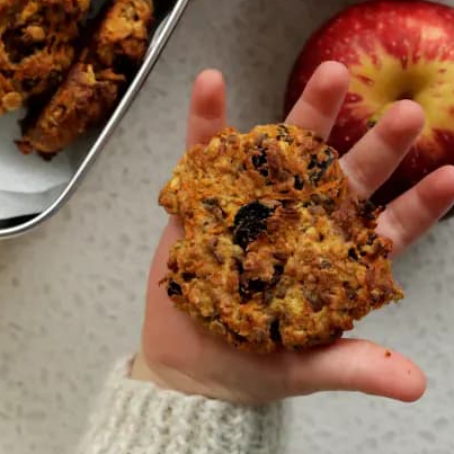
In this image, the depth of the oatmeal cookie at pixel (x=273, y=240) is roughly 431 millimeters.
Measured across, the oatmeal cookie at pixel (x=273, y=240) comes to 63 millimeters.
